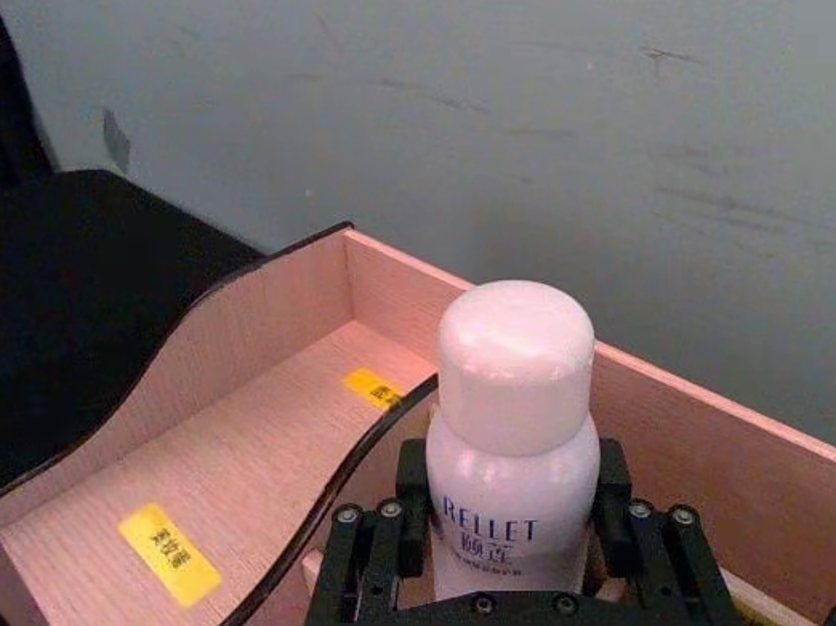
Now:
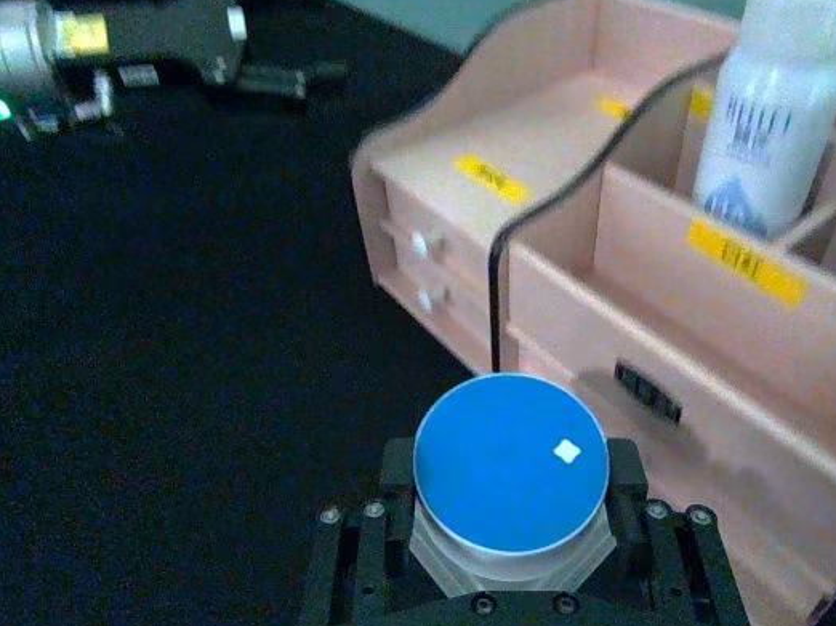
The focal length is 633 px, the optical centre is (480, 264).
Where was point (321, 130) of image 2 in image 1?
[44, 381]
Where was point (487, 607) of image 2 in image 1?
on the gripper
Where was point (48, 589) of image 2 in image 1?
out of view
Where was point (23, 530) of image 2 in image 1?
out of view
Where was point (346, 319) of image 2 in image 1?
out of view
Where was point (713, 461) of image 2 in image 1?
out of view
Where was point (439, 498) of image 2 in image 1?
out of view
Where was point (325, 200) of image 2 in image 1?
hidden
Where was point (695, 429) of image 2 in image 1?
out of view
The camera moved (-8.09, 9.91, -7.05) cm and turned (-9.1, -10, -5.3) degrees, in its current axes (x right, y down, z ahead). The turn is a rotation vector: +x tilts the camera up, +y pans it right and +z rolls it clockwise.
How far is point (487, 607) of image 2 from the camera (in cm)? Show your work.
Match in image 1: it moves with the camera, so can't triangulate
Estimated depth ≈ 10.2 cm
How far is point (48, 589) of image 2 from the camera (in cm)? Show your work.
Match in image 1: out of view, so can't triangulate
Estimated depth ≈ 25.2 cm
